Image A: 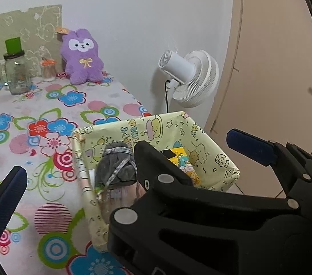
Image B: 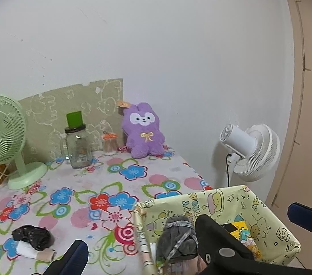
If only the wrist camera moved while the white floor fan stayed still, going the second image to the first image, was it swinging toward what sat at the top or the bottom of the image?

the bottom

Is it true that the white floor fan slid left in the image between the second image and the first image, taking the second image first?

yes

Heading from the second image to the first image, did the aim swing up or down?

down

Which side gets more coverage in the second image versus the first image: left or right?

left

